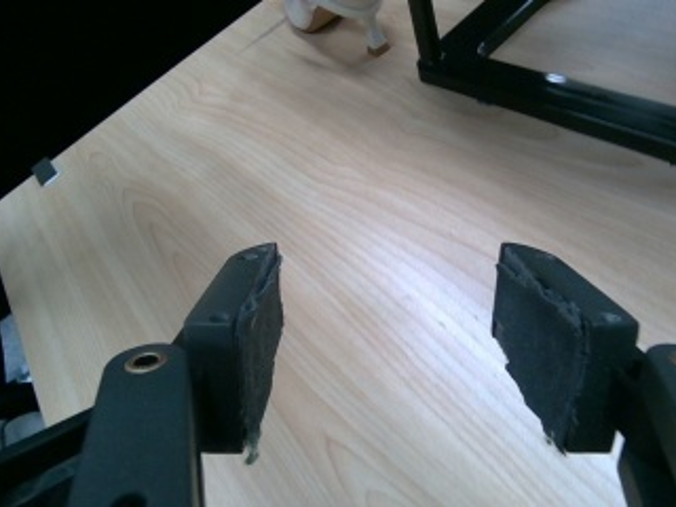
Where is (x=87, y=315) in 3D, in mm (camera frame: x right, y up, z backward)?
(-180, -45, -335)

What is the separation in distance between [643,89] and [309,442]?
0.284 m

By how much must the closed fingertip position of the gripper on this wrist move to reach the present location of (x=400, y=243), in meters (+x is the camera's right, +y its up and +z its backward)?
(0.025, 0.012, -0.161)

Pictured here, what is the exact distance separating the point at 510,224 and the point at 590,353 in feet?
0.645

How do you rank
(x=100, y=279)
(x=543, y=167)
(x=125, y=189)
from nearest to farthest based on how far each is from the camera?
(x=543, y=167)
(x=100, y=279)
(x=125, y=189)

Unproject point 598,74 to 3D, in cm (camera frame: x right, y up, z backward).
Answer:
(17.2, 11.7, -29.5)

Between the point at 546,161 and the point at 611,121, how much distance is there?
41 mm

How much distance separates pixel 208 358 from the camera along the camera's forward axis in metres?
0.070

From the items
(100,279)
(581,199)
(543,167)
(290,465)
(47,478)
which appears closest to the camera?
(47,478)

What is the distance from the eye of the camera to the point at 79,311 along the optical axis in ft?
1.119

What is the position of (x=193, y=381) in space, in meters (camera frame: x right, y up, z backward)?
(-0.022, -0.020, -0.071)

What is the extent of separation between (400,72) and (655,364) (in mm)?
347

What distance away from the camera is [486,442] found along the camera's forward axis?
0.196 meters

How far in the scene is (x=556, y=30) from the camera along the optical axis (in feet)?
1.094

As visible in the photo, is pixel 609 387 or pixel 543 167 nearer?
pixel 609 387

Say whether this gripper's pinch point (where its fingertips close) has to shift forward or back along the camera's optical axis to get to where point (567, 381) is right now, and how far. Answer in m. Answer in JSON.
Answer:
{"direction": "back", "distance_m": 0.038}

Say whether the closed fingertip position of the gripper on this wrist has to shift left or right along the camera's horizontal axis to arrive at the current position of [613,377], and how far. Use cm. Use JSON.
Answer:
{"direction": "right", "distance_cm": 3.1}

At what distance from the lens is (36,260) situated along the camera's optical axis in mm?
397

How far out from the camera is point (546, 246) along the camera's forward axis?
0.785 feet

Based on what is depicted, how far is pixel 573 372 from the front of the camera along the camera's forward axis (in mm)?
72

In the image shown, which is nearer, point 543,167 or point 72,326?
point 543,167

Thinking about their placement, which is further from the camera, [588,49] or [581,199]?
[588,49]

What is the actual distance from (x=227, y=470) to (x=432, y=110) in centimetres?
26.5

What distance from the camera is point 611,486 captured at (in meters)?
0.172

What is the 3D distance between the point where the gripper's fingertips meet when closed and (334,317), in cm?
15.2

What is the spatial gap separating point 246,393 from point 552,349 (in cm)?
5.2

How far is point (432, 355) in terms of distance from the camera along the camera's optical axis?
22.7cm
